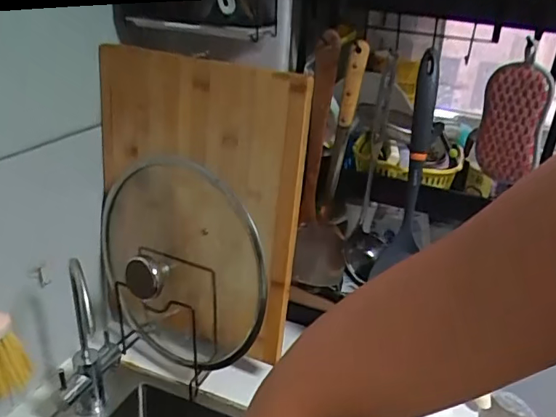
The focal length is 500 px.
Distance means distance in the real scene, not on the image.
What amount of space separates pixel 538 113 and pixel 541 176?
0.429 meters

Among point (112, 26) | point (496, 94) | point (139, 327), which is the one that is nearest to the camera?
point (496, 94)

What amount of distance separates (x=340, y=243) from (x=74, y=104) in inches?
17.45

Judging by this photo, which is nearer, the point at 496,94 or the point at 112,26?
the point at 496,94

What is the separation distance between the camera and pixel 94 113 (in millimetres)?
739

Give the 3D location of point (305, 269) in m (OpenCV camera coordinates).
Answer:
(0.043, 0.094, 0.778)

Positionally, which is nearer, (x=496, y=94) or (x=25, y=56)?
(x=496, y=94)

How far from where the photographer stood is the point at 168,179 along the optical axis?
27.57 inches

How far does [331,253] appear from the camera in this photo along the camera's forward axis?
0.778m

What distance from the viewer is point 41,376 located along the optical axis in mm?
740

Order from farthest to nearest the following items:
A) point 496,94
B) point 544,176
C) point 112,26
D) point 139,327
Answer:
point 139,327, point 112,26, point 496,94, point 544,176

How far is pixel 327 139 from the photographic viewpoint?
2.498ft

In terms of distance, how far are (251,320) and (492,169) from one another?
41.0 cm

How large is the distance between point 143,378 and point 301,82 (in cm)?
49.6

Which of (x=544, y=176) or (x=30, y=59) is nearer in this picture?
(x=544, y=176)

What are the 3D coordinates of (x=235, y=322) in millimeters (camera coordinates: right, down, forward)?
(-64, 172, 759)

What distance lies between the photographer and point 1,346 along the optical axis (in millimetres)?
581

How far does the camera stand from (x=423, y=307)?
24.9 cm

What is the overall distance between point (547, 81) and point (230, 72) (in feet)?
1.237

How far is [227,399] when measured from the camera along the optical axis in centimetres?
73.1

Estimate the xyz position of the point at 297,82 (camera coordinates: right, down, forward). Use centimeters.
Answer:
(2.4, -15.2, 60.3)

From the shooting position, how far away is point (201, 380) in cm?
73.4

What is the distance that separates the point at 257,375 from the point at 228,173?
0.320 meters
